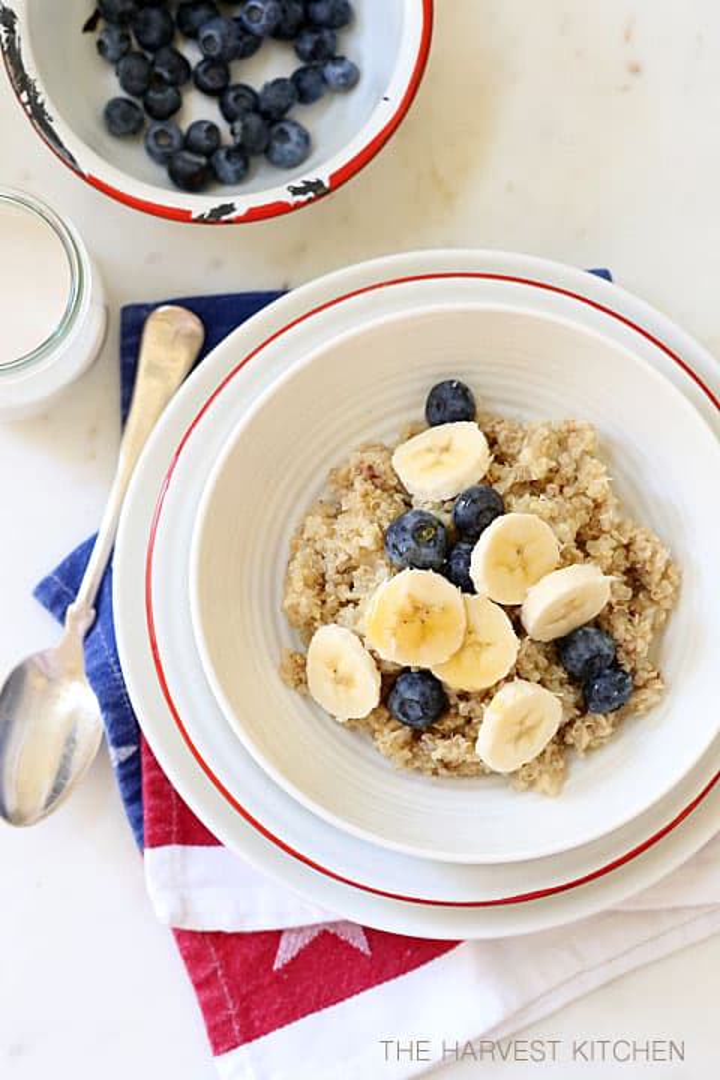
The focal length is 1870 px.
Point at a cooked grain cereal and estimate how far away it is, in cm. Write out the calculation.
Pixel: (527, 488)
Opposite edges: (290, 566), (671, 605)
Apparent size = sqrt((671 - 290)**2 + (605 - 566)**2) = 383 px
Physical size ~ 12.2 cm
Distance = focal length * physical size / apparent size = 1870 * 12.2 / 383 = 59.6 cm
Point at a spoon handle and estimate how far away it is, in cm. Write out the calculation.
Pixel: (144, 413)
Opposite edges: (72, 635), (180, 308)
Apparent size = sqrt((180 - 72)**2 + (635 - 308)**2) = 344 px
Physical size ~ 11.7 cm
Distance = focal length * physical size / apparent size = 1870 * 11.7 / 344 = 63.6 cm
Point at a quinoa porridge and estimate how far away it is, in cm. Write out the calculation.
Pixel: (530, 617)
Opposite edges: (299, 524), (662, 677)
Apparent size = sqrt((662 - 299)**2 + (677 - 524)**2) = 394 px
Physical size ~ 12.5 cm
Distance = focal length * physical size / apparent size = 1870 * 12.5 / 394 = 59.3 cm
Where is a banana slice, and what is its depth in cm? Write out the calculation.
Pixel: (443, 461)
Opposite edges: (399, 476), (486, 443)
Apparent size = sqrt((486 - 399)**2 + (476 - 443)**2) = 93 px
Physical size ~ 2.9 cm
Distance = focal length * physical size / apparent size = 1870 * 2.9 / 93 = 58.3 cm
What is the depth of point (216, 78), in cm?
65.2
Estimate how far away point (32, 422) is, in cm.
65.3
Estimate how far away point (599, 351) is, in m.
0.595
